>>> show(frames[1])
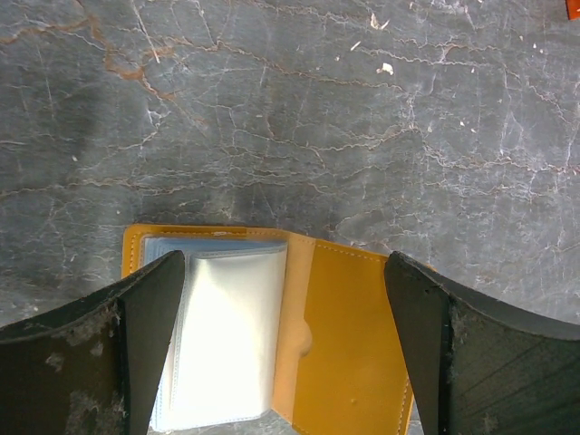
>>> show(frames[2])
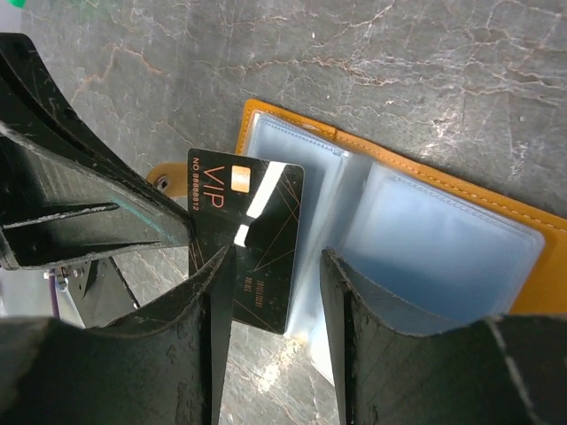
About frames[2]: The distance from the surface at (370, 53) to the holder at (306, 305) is 11 centimeters.
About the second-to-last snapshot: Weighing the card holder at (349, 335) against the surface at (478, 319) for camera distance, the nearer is the surface at (478, 319).
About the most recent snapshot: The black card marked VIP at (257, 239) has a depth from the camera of 16 centimeters.
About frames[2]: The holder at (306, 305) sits 16 centimeters from the camera.
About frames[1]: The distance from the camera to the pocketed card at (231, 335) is 17 centimeters.
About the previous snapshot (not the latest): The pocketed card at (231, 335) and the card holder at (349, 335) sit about 6 centimeters from each other.
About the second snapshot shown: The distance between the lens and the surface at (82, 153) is 15 centimeters.
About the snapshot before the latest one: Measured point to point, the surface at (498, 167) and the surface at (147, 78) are 23 centimeters apart.
